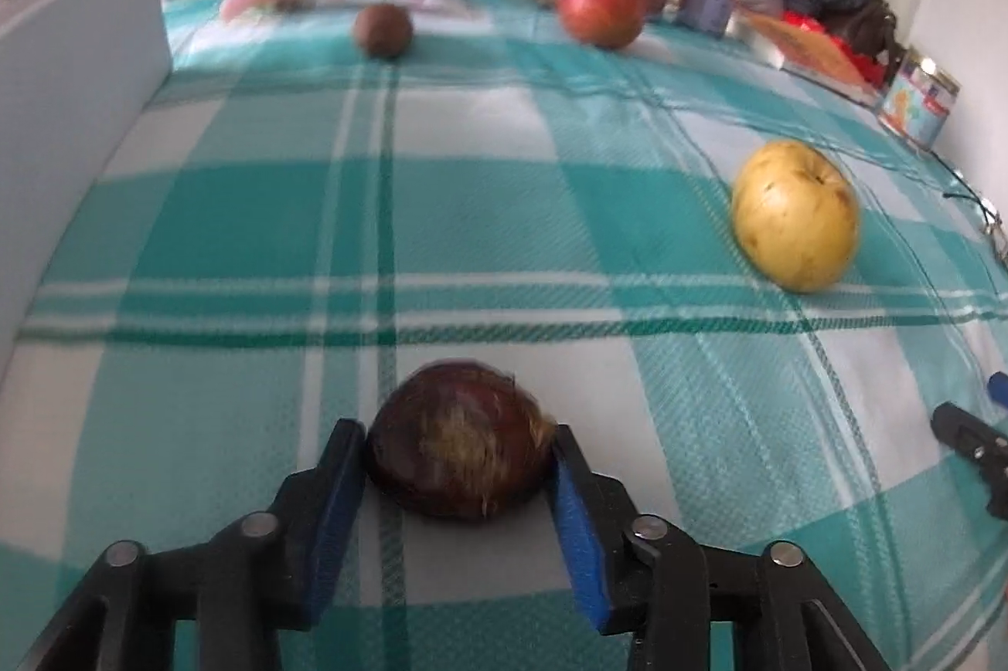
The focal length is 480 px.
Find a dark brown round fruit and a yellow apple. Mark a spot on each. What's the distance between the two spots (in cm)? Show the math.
Dark brown round fruit: at (459, 438), depth ≈ 10.5 cm
Yellow apple: at (795, 214), depth ≈ 15.1 cm
Gap in the image plane ≈ 15.1 cm
Depth gap = 15.1 − 10.5 = 4.6 cm
Distance = √(gap in the image plane² + depth gap²) = √(15.1² + 4.6²) = 15.8 cm
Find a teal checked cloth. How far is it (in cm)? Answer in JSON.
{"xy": [270, 235], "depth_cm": 17.1}
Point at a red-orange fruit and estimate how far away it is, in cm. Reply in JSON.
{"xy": [602, 8], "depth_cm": 28.9}
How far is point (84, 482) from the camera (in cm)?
10.5
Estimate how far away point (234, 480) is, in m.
0.114
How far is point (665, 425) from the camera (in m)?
0.133
